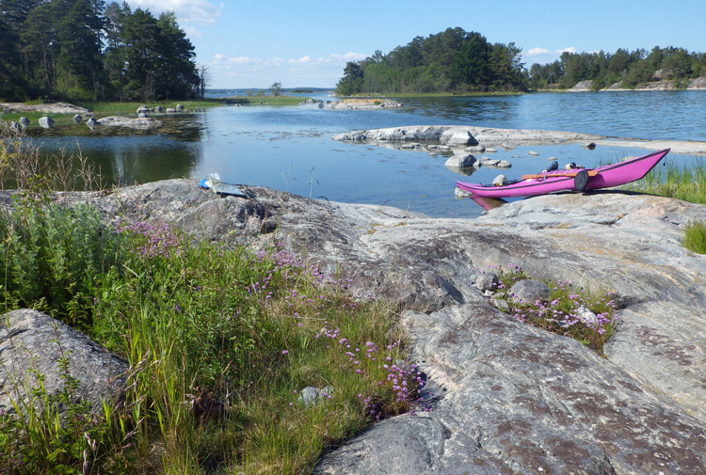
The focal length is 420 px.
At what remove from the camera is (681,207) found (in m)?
8.62

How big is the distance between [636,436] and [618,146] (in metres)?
27.8

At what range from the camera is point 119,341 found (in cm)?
288

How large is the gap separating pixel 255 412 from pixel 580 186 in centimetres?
1181

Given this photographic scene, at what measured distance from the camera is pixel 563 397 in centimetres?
270

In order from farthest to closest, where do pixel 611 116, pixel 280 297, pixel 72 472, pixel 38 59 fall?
pixel 38 59 → pixel 611 116 → pixel 280 297 → pixel 72 472

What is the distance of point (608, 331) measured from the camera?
3791 millimetres

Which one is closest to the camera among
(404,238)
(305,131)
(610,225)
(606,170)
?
(404,238)

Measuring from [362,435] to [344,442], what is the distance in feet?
0.41

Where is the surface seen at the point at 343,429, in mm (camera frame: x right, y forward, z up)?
(-61, 2574, -1176)

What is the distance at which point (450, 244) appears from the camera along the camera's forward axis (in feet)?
18.6

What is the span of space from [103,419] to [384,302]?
2.44 m

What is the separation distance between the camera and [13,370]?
7.16 ft

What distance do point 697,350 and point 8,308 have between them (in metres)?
5.11

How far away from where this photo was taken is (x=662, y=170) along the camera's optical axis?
15.2 metres

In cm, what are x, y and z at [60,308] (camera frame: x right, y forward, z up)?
(-222, 319, -54)

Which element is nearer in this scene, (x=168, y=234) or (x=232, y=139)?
(x=168, y=234)

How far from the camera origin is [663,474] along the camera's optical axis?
2.14 m

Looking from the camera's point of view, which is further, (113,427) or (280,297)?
(280,297)

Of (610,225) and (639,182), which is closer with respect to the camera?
(610,225)

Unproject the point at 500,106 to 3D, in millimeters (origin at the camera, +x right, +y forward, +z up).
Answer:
(23004, 65625, 20432)

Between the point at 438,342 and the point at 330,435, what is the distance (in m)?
1.36

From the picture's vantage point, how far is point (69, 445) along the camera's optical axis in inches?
81.0
